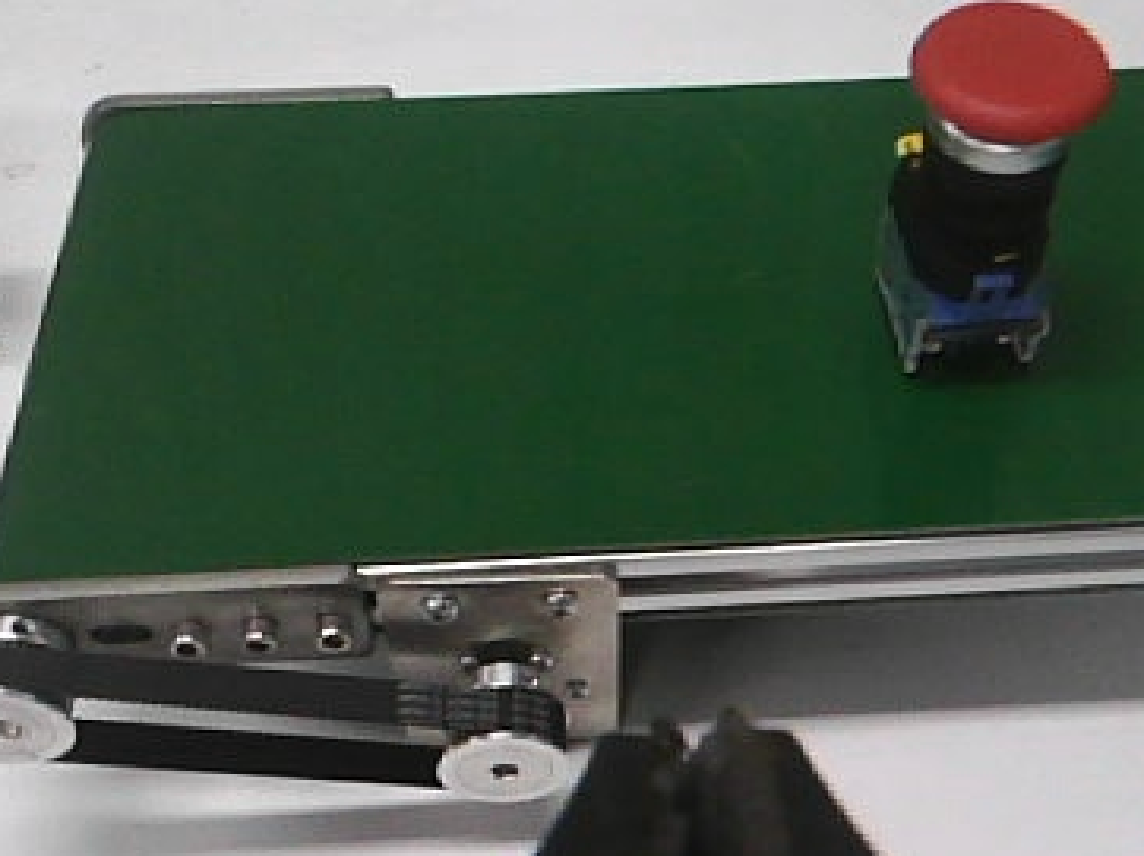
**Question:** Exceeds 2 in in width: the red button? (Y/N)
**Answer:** N

